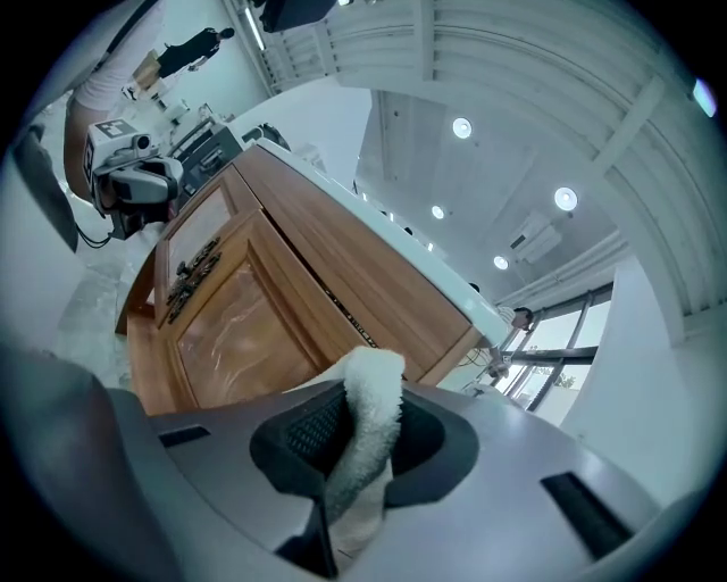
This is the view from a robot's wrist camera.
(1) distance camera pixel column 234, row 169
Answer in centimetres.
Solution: Around 26.7 cm.
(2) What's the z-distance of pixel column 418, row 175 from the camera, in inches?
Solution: Close to 228.9 in.
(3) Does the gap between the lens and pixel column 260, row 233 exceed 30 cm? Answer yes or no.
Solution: no
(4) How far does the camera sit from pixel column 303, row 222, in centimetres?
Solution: About 18.3 cm.
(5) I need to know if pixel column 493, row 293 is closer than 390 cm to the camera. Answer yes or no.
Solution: no
